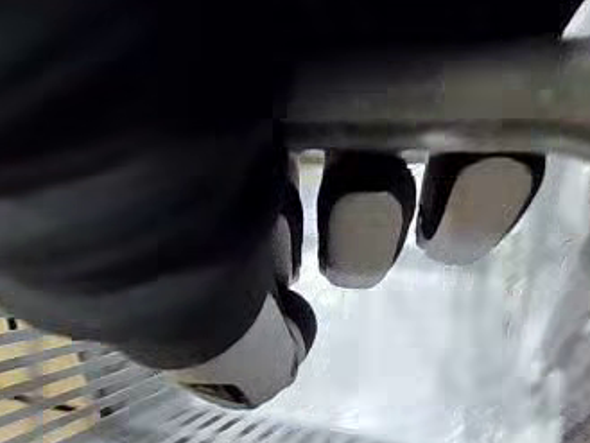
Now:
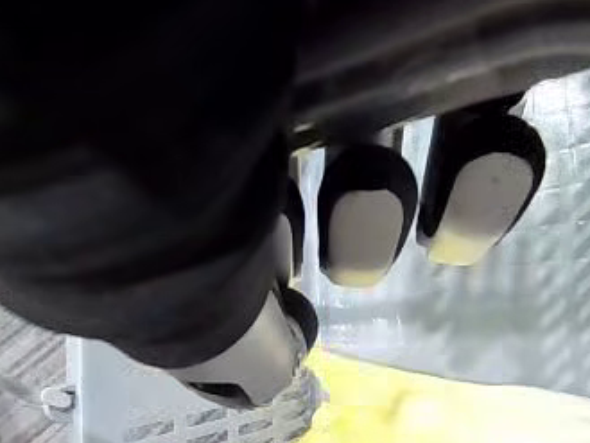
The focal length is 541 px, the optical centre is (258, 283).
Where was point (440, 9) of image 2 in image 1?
on the gripper
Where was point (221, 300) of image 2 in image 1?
on the gripper
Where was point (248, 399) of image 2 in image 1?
on the gripper
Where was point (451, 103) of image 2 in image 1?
on the gripper
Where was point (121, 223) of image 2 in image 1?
on the gripper
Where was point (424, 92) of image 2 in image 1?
on the gripper
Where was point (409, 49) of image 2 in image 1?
on the gripper
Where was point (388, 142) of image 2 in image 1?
on the gripper
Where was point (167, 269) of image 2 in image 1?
on the gripper
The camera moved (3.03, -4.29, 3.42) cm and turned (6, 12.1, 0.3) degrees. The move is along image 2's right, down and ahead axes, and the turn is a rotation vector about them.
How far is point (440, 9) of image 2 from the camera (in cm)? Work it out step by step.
Match in image 1: it moves with the camera, so can't triangulate
Estimated depth ≈ 5.6 cm
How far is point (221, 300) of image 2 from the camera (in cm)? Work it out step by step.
Match in image 1: it moves with the camera, so can't triangulate
Estimated depth ≈ 7.4 cm
